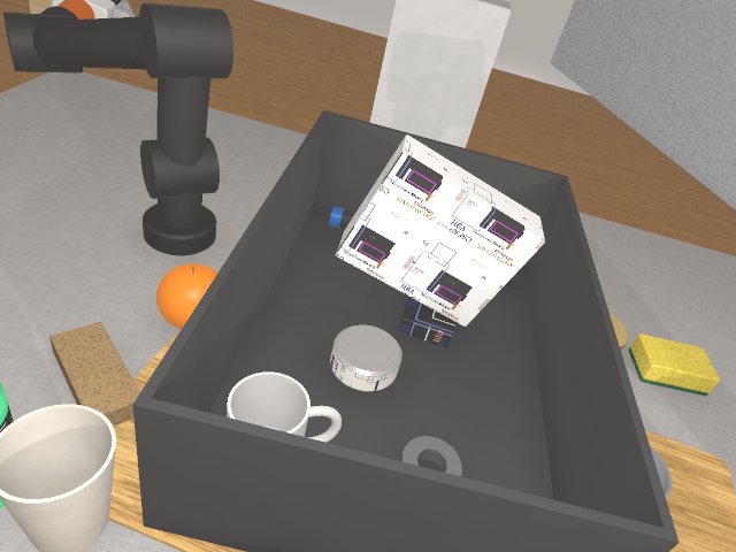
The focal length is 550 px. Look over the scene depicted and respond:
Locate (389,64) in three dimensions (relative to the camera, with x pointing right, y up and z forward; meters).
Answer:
(0.069, 0.668, 1.737)

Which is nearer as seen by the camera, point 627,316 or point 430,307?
point 430,307

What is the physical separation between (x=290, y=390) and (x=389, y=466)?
18.2cm

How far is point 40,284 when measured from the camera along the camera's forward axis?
695mm

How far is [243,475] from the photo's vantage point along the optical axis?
42.0 centimetres

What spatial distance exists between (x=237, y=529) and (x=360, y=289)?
1.314 feet

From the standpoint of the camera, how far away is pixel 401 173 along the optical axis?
2.068 ft

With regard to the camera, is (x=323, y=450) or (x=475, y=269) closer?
(x=323, y=450)

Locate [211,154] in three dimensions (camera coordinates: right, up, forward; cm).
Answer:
(-20.8, 16.2, 73.9)

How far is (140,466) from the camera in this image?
43.4 cm

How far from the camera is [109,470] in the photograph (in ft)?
1.409

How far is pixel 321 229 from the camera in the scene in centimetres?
90.5

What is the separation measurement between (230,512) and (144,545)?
0.306 ft

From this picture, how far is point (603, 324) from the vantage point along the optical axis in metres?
0.579

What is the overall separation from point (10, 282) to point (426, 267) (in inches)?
20.14

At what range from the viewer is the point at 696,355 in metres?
0.791
